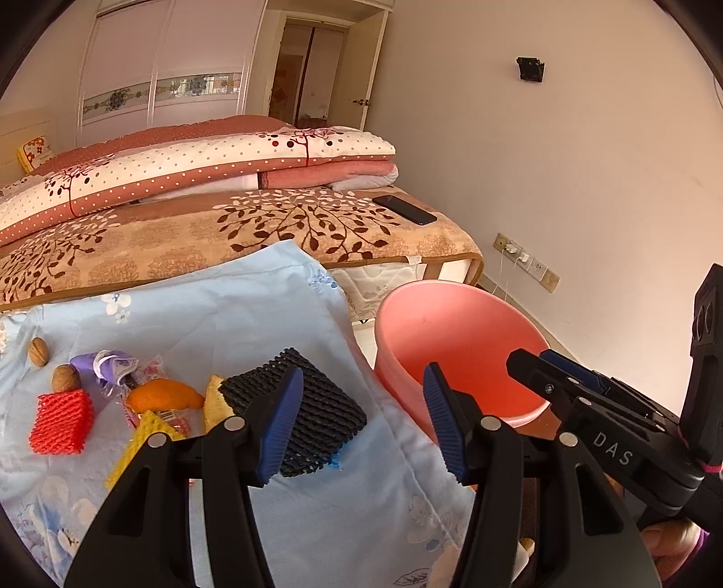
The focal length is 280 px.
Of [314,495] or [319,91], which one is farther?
[319,91]

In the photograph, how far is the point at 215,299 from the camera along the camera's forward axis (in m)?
0.305

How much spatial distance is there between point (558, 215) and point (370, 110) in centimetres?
197.7

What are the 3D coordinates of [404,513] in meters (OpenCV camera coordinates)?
(0.030, 0.154, 0.154)

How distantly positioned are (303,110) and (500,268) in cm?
302.9

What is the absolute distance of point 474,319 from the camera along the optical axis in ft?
1.240

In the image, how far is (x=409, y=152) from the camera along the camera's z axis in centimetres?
185.2

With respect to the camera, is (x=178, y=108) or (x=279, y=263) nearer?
(x=279, y=263)

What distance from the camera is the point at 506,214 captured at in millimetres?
1251

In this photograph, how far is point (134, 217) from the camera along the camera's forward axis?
412 millimetres

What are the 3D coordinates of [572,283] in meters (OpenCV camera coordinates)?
(0.938, -0.068, 0.981)

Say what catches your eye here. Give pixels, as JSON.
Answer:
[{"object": "black foam net", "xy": [312, 407]}]

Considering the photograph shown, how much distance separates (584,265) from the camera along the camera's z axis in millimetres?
916

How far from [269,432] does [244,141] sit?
619 mm

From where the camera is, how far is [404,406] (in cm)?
24.3

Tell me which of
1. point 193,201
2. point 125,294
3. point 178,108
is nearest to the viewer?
point 125,294

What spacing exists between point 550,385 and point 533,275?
50.33 inches

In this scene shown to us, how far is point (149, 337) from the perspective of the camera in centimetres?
23.6
